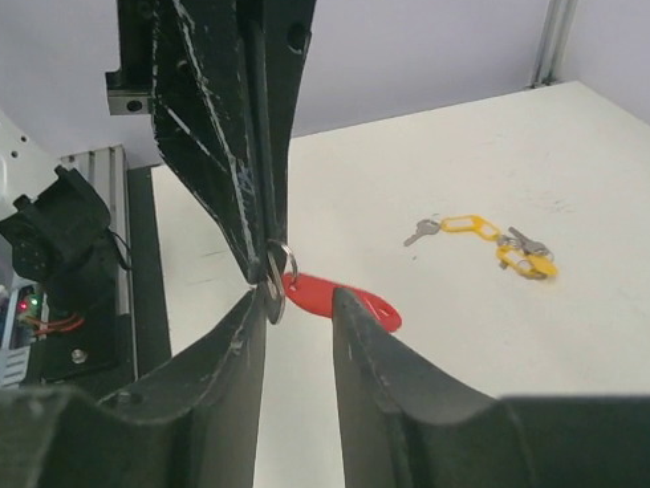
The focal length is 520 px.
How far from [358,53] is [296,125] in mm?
150

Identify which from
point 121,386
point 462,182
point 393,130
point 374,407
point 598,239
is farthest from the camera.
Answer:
point 393,130

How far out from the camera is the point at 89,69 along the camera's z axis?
691 millimetres

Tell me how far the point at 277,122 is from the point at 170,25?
0.050 metres

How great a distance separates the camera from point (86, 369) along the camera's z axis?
47.1 cm

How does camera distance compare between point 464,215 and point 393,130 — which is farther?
point 393,130

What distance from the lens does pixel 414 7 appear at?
2.563 feet

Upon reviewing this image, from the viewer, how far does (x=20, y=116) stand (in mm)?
701

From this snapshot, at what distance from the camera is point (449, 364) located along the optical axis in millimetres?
473

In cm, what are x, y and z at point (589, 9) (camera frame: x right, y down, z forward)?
(40.7, -36.1, 80.6)

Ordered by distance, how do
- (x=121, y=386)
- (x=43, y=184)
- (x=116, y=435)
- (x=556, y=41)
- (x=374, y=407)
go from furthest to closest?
(x=556, y=41), (x=121, y=386), (x=43, y=184), (x=374, y=407), (x=116, y=435)

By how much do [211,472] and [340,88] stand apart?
0.819 metres

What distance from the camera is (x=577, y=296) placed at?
526mm

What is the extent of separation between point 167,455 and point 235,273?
1.737 ft

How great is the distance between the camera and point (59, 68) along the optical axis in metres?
0.677

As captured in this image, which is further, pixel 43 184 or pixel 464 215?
pixel 464 215

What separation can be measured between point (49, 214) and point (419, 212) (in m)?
0.404

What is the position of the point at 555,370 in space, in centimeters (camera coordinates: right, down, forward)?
(20.3, 11.2, 46.6)

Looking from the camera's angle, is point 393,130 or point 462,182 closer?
point 462,182

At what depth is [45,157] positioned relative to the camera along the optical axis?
44.1cm

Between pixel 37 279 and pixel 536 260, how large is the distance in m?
0.496

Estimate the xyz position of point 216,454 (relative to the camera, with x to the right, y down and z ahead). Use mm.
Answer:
(-14, 28, 68)

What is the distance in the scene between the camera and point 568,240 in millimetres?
586
